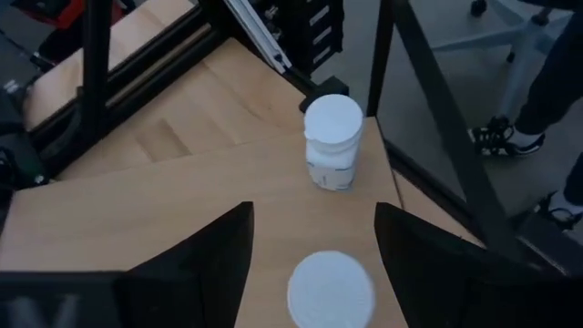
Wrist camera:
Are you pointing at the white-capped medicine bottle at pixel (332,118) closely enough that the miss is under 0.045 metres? yes
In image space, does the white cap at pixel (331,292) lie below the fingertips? yes
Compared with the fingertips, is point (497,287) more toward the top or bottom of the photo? bottom
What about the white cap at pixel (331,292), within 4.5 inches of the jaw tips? yes
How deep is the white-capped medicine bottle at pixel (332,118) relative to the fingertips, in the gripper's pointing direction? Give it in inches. 3.9
